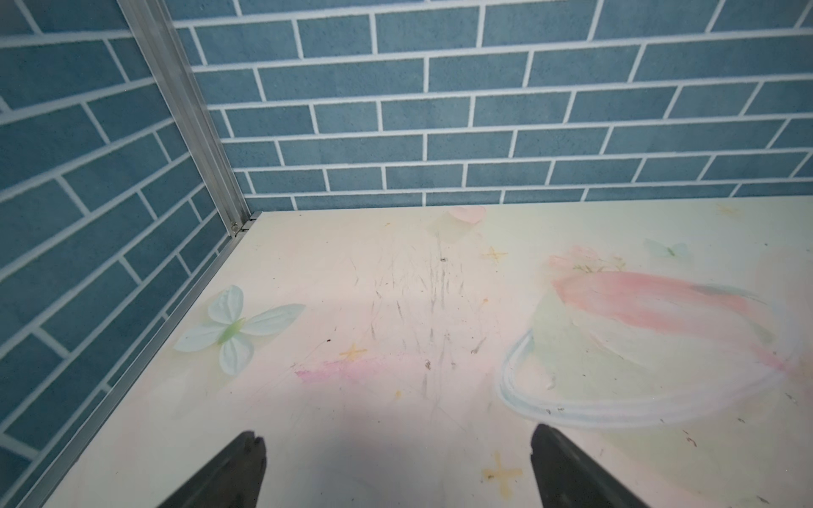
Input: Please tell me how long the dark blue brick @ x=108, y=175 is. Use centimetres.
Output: Approximately 10.2 centimetres.
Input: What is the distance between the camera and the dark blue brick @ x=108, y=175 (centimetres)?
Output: Approximately 28.3 centimetres.
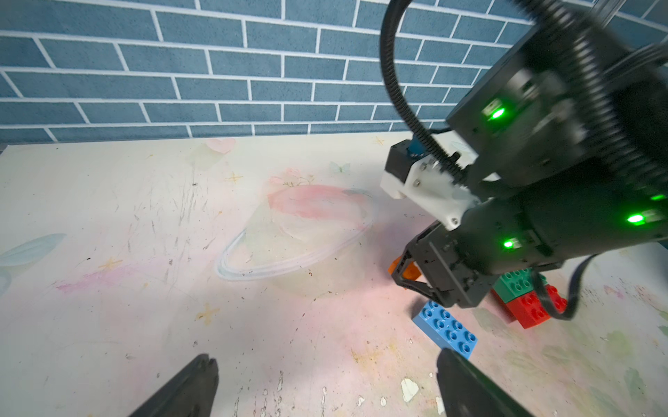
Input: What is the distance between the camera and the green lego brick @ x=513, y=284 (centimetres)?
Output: Approximately 28.8 centimetres.
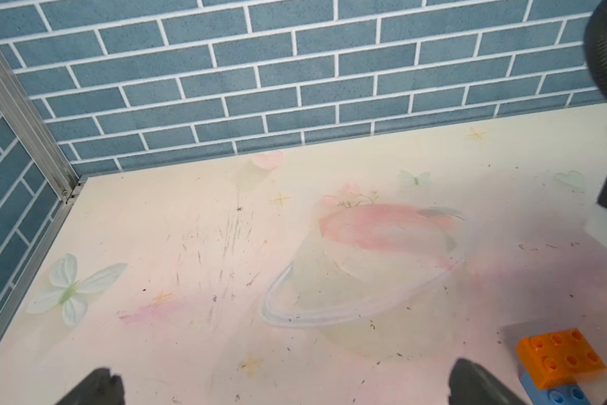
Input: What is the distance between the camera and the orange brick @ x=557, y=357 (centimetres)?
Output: Approximately 26.4 centimetres.
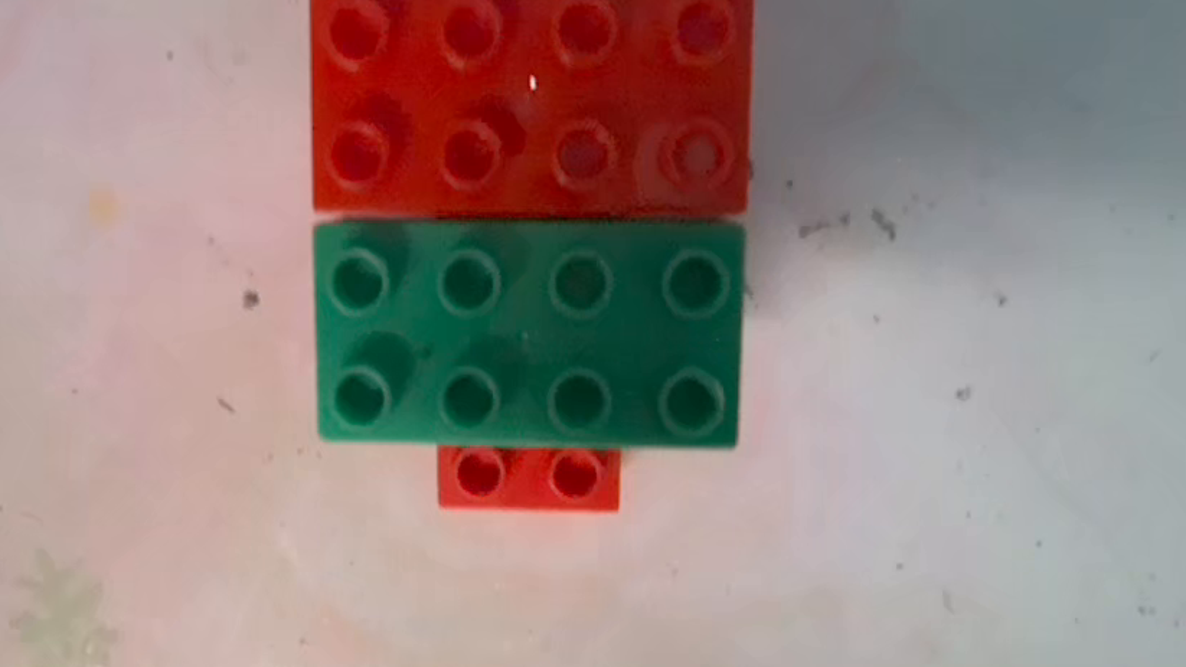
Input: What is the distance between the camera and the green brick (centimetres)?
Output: Approximately 14.2 centimetres.
